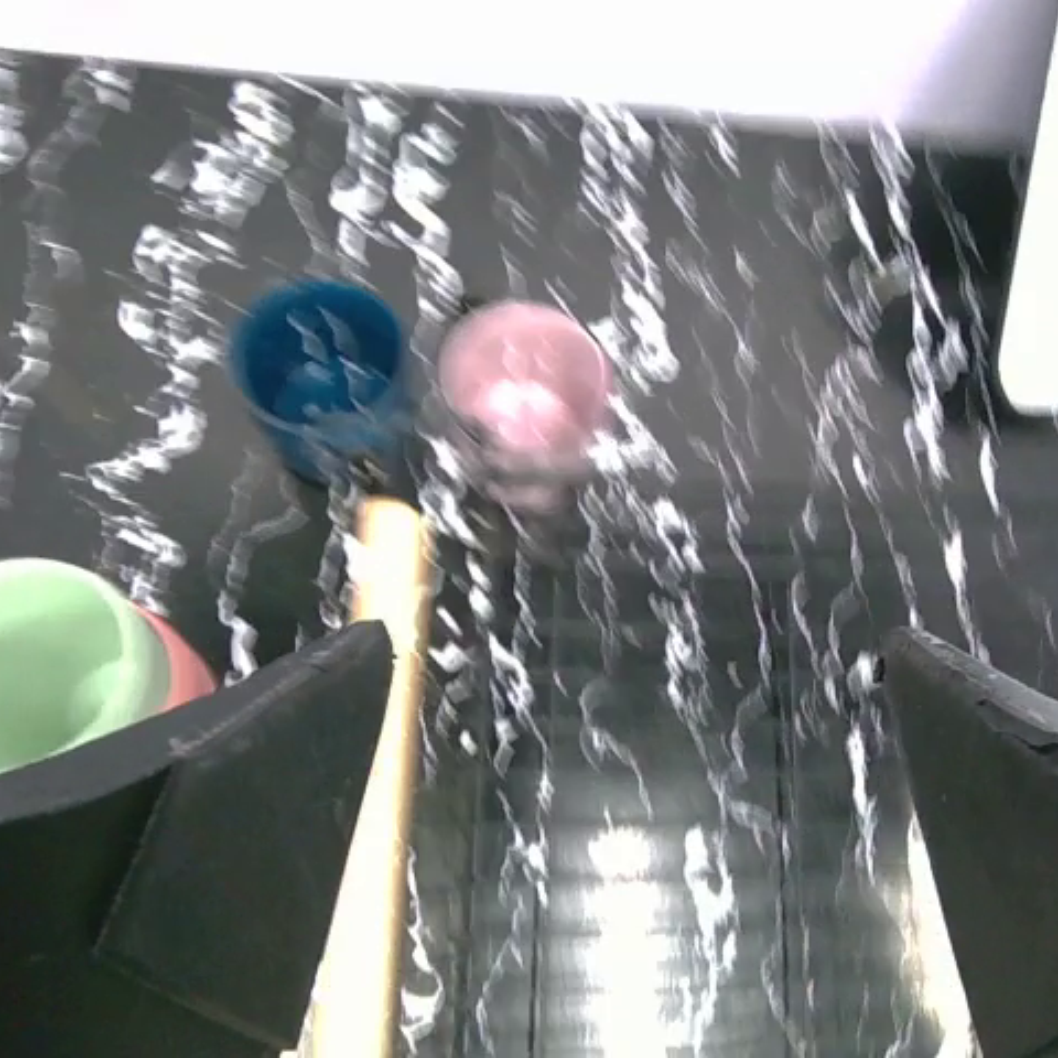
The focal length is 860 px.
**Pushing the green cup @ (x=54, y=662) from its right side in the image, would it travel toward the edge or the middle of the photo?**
the edge

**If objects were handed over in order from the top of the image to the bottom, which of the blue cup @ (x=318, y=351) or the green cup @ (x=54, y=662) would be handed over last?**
the green cup

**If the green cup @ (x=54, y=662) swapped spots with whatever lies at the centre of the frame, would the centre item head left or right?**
left

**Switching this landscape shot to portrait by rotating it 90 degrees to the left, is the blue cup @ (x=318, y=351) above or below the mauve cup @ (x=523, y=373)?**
below

